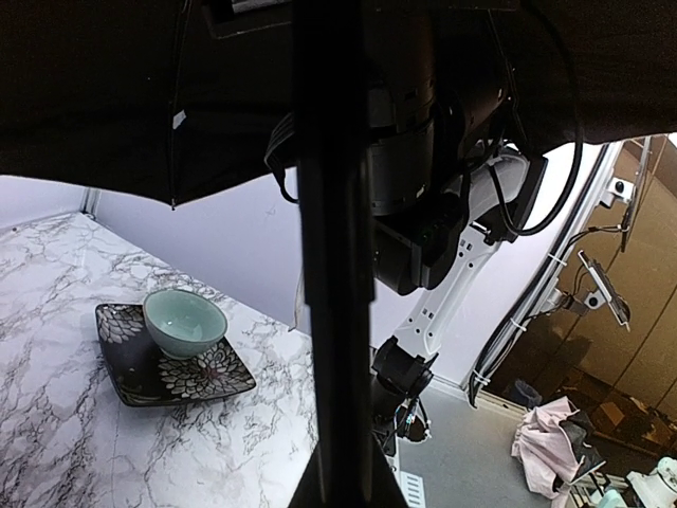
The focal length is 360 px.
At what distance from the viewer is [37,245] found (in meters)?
0.482

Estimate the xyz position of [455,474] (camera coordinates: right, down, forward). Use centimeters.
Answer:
(17.4, 33.6, 47.6)

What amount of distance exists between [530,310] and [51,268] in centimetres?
92.1

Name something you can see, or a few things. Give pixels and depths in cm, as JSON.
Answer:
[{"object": "small pale-green glazed bowl", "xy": [185, 320], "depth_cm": 47.5}, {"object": "white-and-grey marbled tabletop", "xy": [63, 422], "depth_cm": 26.6}]

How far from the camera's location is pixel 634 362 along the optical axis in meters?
2.438

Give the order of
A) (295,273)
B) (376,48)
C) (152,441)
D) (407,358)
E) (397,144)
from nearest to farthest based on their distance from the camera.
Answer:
(376,48) → (397,144) → (152,441) → (407,358) → (295,273)

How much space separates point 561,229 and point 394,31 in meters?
0.711

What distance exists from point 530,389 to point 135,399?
276.5 centimetres

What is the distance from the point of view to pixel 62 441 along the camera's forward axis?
0.813 ft

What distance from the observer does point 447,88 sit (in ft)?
0.528

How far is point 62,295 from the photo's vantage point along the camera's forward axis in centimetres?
42.4

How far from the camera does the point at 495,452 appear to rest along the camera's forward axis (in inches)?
22.46

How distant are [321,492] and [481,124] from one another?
0.629ft

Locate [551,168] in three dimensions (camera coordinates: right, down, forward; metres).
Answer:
(0.414, -0.185, 0.618)

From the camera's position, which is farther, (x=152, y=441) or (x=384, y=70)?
(x=152, y=441)

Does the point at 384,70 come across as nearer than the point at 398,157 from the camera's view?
Yes

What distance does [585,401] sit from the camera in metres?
2.584

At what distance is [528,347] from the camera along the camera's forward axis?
248.7 centimetres
